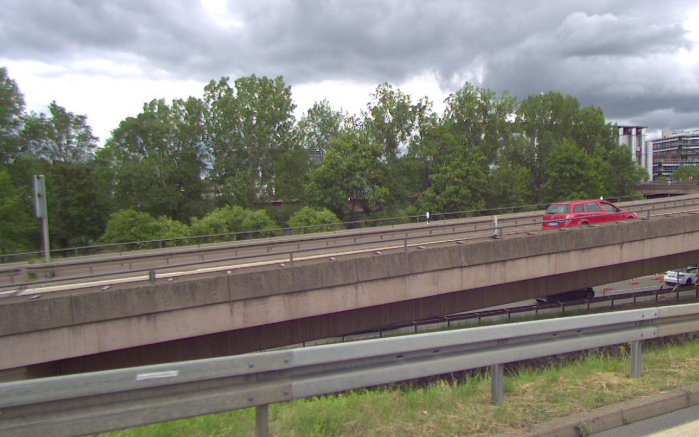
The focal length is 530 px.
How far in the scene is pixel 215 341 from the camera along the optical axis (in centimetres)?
1598

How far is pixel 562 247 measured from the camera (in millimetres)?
15360

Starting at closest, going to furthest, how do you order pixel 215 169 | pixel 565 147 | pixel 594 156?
pixel 565 147, pixel 215 169, pixel 594 156

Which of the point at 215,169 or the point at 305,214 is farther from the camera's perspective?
the point at 215,169

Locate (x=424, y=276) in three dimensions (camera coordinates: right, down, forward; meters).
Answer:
(1.99, 1.46, 13.79)

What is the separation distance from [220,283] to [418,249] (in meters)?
4.94

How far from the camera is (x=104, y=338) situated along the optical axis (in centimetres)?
1130

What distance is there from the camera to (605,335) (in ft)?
15.8

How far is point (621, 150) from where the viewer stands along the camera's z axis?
232 feet

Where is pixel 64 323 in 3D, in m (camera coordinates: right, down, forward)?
(-5.57, 2.00, 11.01)

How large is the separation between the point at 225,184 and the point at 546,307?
46433 millimetres

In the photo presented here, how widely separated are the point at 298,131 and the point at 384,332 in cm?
4890

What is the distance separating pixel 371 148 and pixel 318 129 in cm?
1013

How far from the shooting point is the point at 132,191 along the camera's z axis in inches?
2398

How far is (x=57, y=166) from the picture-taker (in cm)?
5510

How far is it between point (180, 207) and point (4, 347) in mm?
60292

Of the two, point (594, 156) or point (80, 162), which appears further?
point (594, 156)

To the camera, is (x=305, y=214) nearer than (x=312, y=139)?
Yes

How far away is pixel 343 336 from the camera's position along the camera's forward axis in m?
26.5

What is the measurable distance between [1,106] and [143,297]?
5784 cm

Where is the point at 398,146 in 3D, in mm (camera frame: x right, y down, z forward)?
(7004, -9697, 75203)

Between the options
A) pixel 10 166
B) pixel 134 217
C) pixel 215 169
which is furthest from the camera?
pixel 215 169

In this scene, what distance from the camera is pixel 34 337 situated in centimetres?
1086
